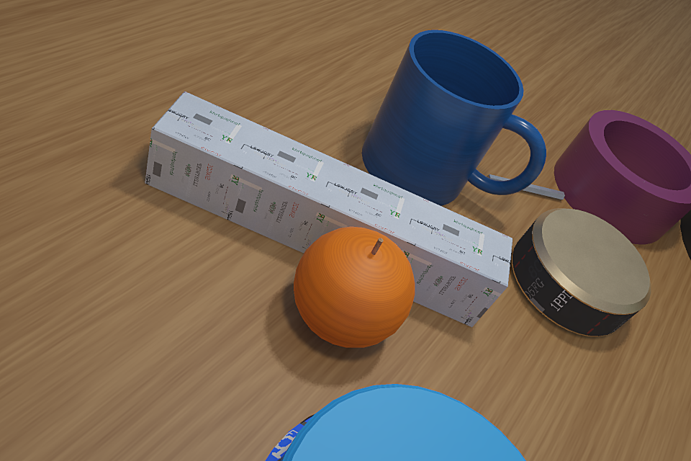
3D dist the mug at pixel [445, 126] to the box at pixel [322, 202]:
0.098 m
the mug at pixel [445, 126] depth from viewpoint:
0.375 m
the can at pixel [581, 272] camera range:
0.379 m
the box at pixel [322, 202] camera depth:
0.333 m
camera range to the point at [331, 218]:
0.338 m
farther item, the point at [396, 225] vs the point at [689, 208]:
the point at [689, 208]
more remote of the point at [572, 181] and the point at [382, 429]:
the point at [572, 181]
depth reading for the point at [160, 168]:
0.347 m
